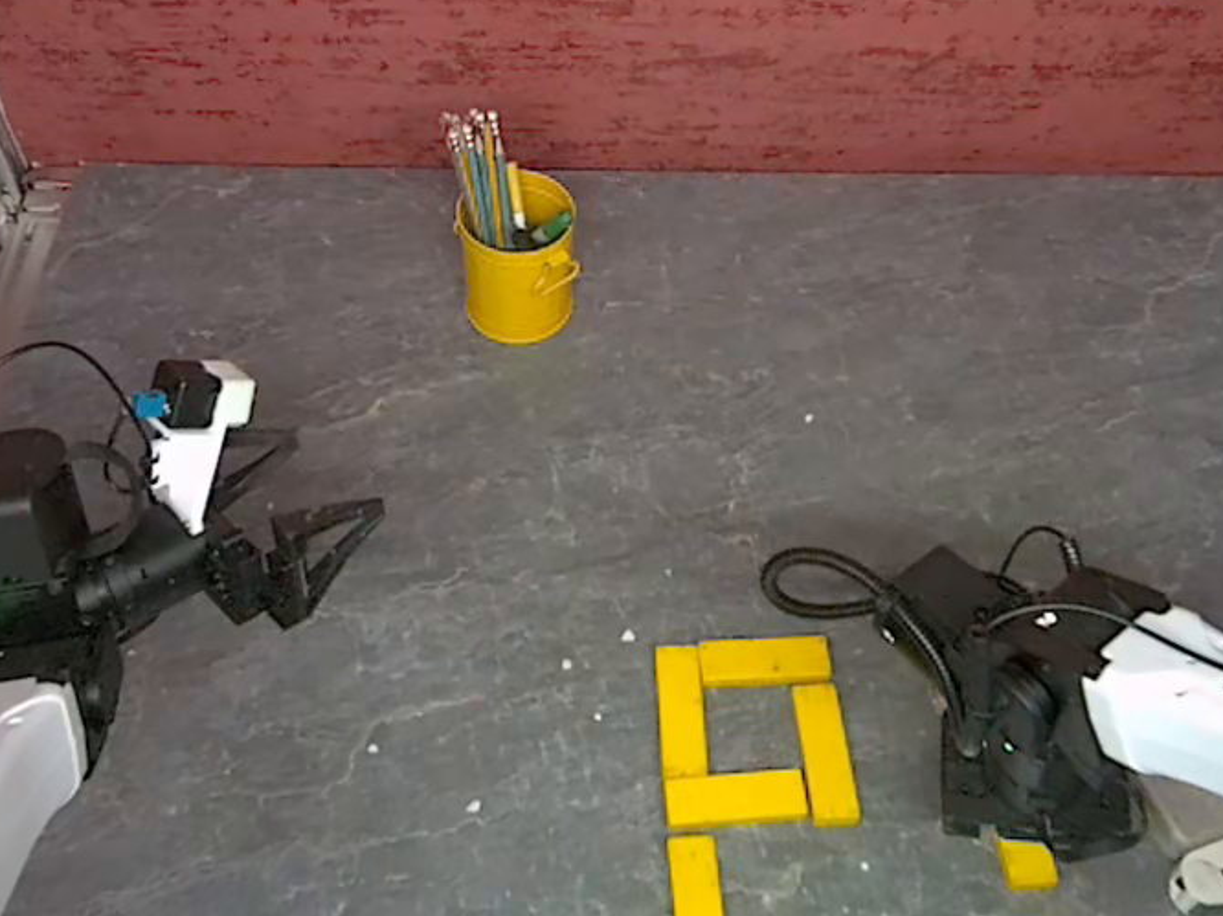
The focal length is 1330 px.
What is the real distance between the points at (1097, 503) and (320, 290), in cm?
65.6
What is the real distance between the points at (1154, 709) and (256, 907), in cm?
55.8
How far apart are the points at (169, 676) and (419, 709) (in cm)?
17.6
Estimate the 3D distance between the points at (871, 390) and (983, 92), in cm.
30.5
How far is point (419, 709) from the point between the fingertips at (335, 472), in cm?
19.9
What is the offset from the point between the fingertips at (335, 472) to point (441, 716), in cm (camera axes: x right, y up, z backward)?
5.7, -17.9, -8.7
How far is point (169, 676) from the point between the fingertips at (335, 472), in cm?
22.5
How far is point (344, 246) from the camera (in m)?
1.190
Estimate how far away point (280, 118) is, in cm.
122.1
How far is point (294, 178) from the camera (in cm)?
123.4
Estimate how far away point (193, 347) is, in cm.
111.4
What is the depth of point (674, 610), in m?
0.964
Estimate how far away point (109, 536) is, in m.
0.736
